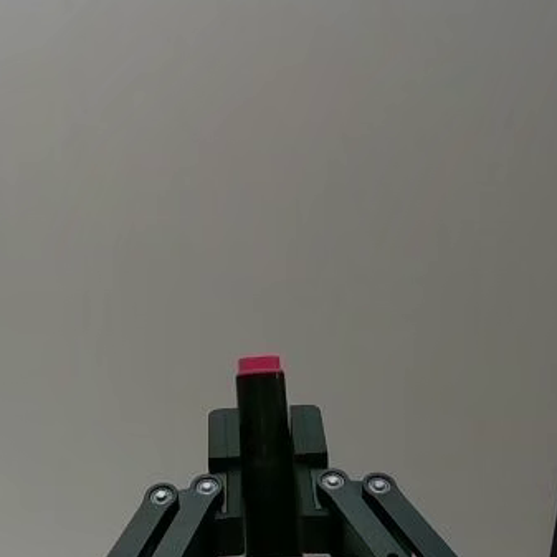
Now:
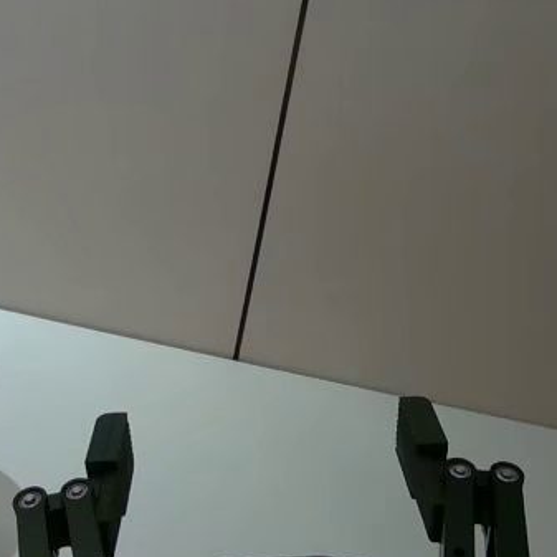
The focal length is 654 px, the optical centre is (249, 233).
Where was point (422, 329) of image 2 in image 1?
out of view
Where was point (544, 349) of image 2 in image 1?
out of view
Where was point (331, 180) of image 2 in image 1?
out of view
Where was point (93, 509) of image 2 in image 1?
on the gripper
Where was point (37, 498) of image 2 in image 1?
on the gripper
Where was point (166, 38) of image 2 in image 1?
[420, 312]
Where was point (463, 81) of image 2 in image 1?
out of view
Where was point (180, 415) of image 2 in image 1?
out of view
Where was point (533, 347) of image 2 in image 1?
out of view
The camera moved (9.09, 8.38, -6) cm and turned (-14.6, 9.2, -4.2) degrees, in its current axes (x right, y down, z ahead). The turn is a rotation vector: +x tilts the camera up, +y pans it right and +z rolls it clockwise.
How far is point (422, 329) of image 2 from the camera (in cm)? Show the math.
Same point in image 1: out of view, so can't triangulate
Depth by eye ≈ 49.3 cm
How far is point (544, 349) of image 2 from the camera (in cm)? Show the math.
Same point in image 1: out of view, so can't triangulate
Depth by eye ≈ 48.4 cm
